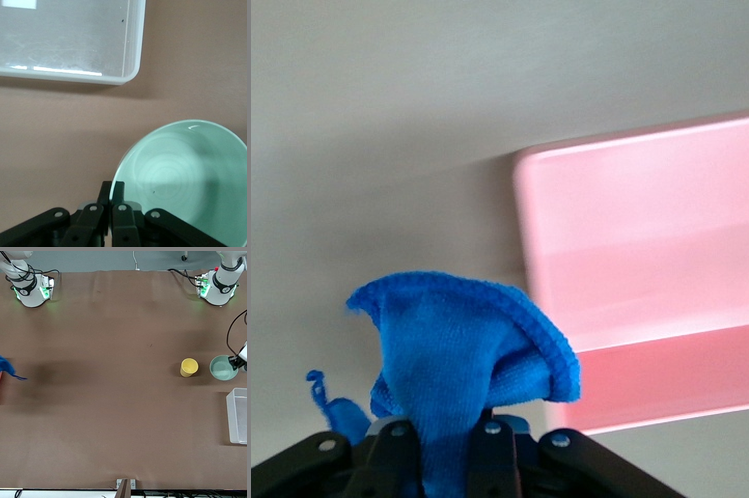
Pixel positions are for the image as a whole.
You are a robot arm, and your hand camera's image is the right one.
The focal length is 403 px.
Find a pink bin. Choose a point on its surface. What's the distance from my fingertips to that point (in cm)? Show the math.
Where the fingertips would meet: pixel (455, 397), depth ≈ 16.4 cm
Pink bin: pixel (665, 260), depth ≈ 38.6 cm
Ahead = object depth - fingertip depth = 38.6 - 16.4 = 22.2 cm
Right of the fingertips ≈ 18.8 cm
Down from the fingertips ≈ -5.1 cm
Distance = √(ahead² + right² + down²) = √(22.2² + 18.8² + (-5.1)²) = 29.5 cm
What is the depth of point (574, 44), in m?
0.315
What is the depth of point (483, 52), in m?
0.315
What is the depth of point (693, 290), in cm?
40.0
